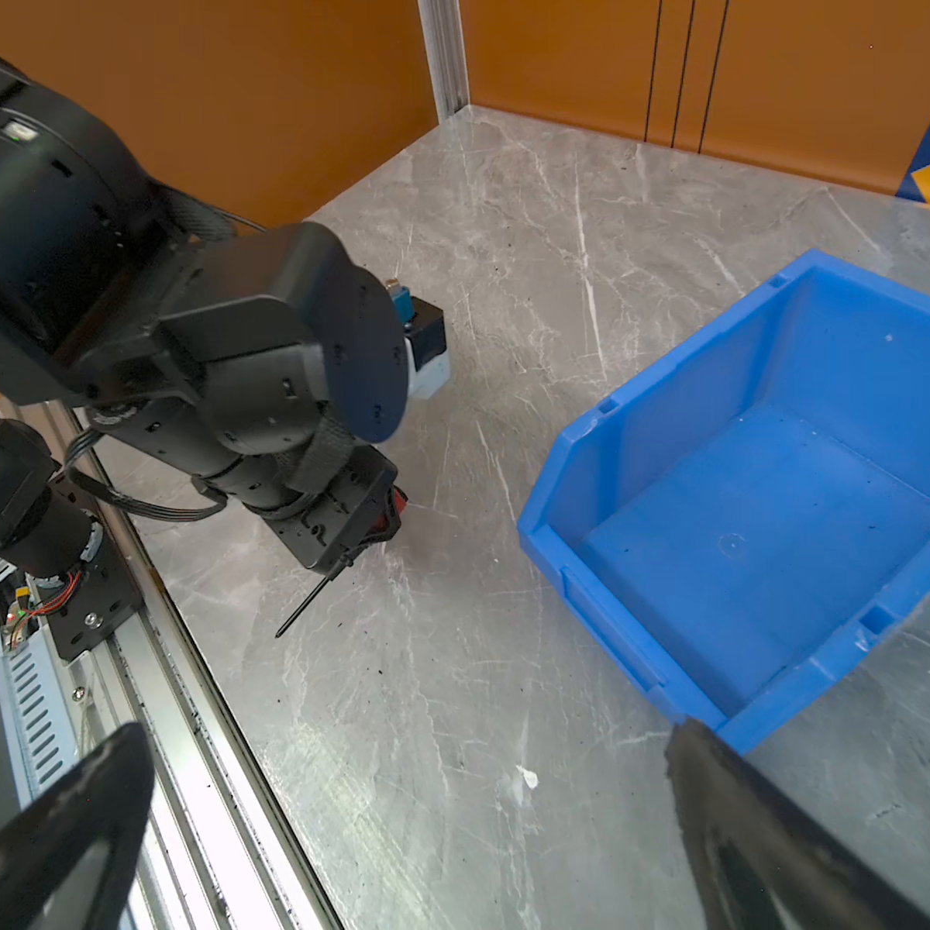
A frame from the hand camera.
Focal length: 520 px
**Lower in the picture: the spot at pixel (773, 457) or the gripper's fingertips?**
In the picture, the gripper's fingertips appear lower than the spot at pixel (773, 457).

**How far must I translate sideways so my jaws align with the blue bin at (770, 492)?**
Roughly 0.245 m to the right for the blue bin.

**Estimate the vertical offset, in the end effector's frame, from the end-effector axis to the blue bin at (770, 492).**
For the arm to point straight at the blue bin at (770, 492), its up/down shift in the gripper's frame is 0.094 m down.

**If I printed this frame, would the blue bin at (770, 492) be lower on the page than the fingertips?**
No.

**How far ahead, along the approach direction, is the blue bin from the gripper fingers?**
About 0.236 m along the axis.

